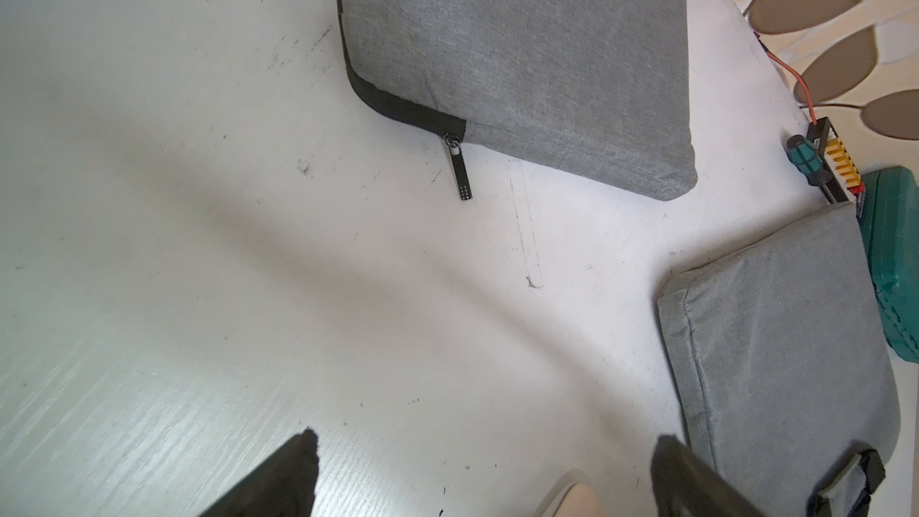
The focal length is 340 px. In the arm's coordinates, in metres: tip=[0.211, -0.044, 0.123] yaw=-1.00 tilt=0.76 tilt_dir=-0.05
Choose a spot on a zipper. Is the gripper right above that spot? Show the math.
Zipper: pixel (453, 143)
Going straight down, the gripper lands at: (387, 379)
Error right in the image ≈ 0.032 m
Error up in the image ≈ 0.134 m
Image right, in the arm's axes = (cos(yaw), sin(yaw)) = (cos(-1.00), sin(-1.00)) = (0.540, -0.841)
Image up, in the arm's axes = (-sin(yaw), cos(yaw)) = (0.841, 0.540)
Move = error right · image right + error up · image up = 0.032 · (0.540, -0.841) + 0.134 · (0.841, 0.540) = (0.130, 0.045) m
Target = tip + move = (0.211, -0.044) + (0.130, 0.045) = (0.341, 0.001) m
Distance to move = √(0.130² + 0.045²) = 0.138 m
Lined up (within 0.02 m)? 0.138 ≥ 0.02, so no
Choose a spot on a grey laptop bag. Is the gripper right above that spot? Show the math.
Grey laptop bag: pixel (528, 56)
Going straight down, the gripper lands at: (387, 379)
Error right in the image ≈ 0.071 m
Error up in the image ≈ 0.184 m
Image right, in the arm's axes = (cos(yaw), sin(yaw)) = (cos(-1.00), sin(-1.00)) = (0.540, -0.841)
Image up, in the arm's axes = (-sin(yaw), cos(yaw)) = (0.841, 0.540)
Move = error right · image right + error up · image up = 0.071 · (0.540, -0.841) + 0.184 · (0.841, 0.540) = (0.193, 0.040) m
Target = tip + move = (0.211, -0.044) + (0.193, 0.040) = (0.404, -0.004) m
Distance to move = √(0.193² + 0.040²) = 0.197 m
Lined up (within 0.02 m)? 0.197 ≥ 0.02, so no
